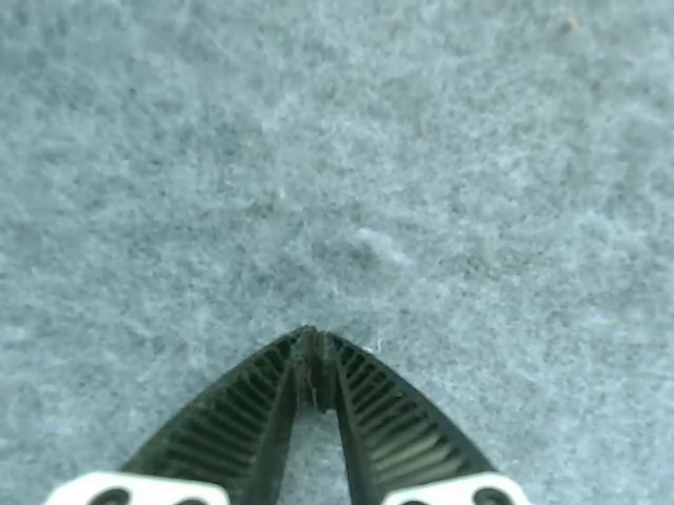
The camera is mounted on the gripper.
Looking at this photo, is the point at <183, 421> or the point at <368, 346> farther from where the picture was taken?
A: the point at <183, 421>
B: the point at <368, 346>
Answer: B
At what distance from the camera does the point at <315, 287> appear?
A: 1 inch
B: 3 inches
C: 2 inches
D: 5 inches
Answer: D
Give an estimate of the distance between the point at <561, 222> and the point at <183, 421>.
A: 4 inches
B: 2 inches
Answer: A
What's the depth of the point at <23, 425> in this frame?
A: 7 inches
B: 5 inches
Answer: B
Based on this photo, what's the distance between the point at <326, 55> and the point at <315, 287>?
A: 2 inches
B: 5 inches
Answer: A
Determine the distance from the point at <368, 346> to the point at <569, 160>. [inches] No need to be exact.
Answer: 3 inches
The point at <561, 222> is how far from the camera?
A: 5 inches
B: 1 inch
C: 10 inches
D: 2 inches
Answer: A
